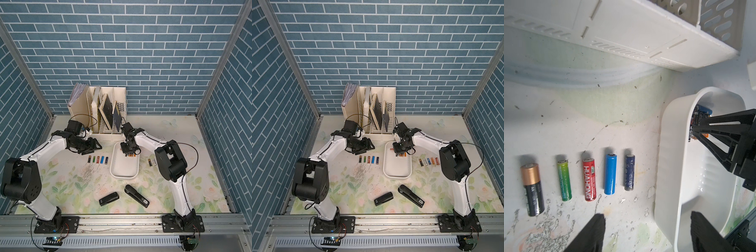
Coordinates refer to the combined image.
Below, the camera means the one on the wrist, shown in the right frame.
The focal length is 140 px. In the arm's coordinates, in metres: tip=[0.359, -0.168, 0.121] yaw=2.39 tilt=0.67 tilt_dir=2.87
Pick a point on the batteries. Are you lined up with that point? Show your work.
Batteries: at (589, 179)
Spot straight below the gripper: (599, 162)
Gap right in the picture ≈ -0.016 m
Gap up in the picture ≈ -0.012 m
Picture right, in the arm's axes = (cos(yaw), sin(yaw)) = (cos(2.39), sin(2.39)) = (-0.731, 0.683)
Picture up, in the arm's axes = (-sin(yaw), cos(yaw)) = (-0.683, -0.731)
Move = gap right × picture right + gap up × picture up = -0.016 × (-0.731, 0.683) + (-0.012) × (-0.683, -0.731) = (0.020, -0.002) m
Target = tip + move = (0.359, -0.168) + (0.020, -0.002) = (0.379, -0.170) m
Distance to move = √(0.020² + (-0.002)²) = 0.02010 m
Lined up (within 0.02 m)? 0.02010 ≥ 0.02, so no
